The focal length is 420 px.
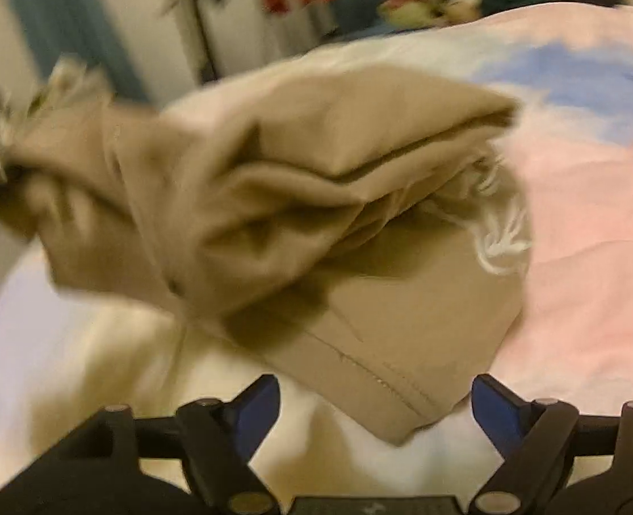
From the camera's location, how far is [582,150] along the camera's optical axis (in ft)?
0.941

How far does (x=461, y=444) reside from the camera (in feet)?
0.572

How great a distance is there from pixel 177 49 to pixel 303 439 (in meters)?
1.978

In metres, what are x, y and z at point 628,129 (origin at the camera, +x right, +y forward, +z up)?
(0.270, 0.285, 0.120)

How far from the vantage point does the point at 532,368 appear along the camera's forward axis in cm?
19.2

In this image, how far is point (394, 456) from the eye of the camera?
182mm

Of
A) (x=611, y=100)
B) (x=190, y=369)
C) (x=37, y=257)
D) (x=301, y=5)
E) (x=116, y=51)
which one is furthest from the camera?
(x=116, y=51)

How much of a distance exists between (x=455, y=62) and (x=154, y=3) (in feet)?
5.703

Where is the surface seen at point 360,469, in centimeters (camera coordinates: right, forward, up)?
(1.9, 18.4, -10.2)

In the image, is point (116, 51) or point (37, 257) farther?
point (116, 51)

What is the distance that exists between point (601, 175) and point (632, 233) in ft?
0.214

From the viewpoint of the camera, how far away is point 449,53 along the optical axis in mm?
464

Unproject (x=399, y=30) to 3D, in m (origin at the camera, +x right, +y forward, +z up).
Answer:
(0.242, 1.196, 0.733)

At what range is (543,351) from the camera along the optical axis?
0.642 feet

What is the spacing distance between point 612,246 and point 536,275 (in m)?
0.058

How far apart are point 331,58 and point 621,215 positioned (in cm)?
48.6

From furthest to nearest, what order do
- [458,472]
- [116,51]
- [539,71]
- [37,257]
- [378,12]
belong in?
[116,51] → [378,12] → [37,257] → [539,71] → [458,472]

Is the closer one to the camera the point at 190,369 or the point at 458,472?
the point at 458,472

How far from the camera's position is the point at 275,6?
3.642 feet

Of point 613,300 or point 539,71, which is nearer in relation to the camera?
point 613,300

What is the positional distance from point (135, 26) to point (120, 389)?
6.413 ft

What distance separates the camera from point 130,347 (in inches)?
12.03

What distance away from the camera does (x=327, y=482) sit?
0.186 meters
